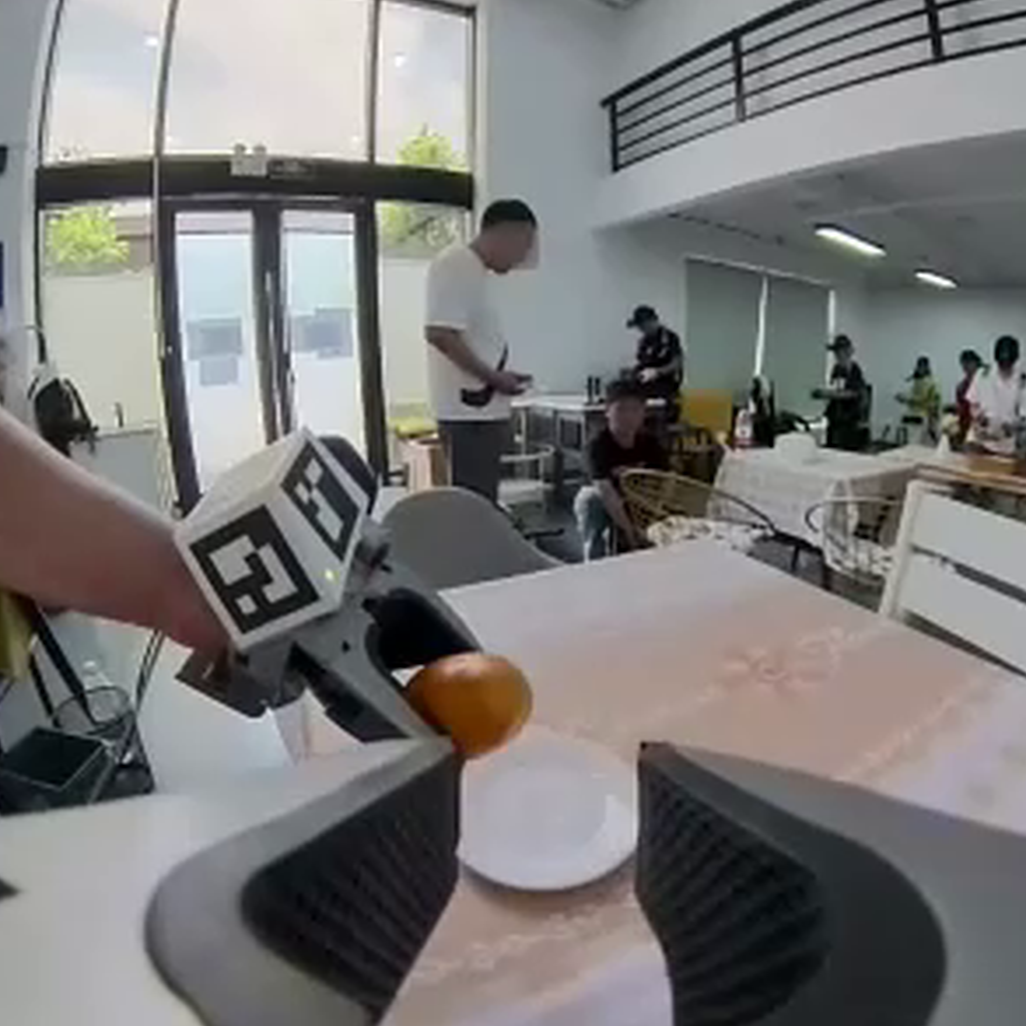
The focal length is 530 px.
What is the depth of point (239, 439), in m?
3.74
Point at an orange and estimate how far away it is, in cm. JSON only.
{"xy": [477, 702], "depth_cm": 28.0}
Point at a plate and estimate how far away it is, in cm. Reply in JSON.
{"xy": [548, 831], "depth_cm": 34.4}
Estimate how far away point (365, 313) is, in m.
4.05
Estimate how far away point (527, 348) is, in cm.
449.0
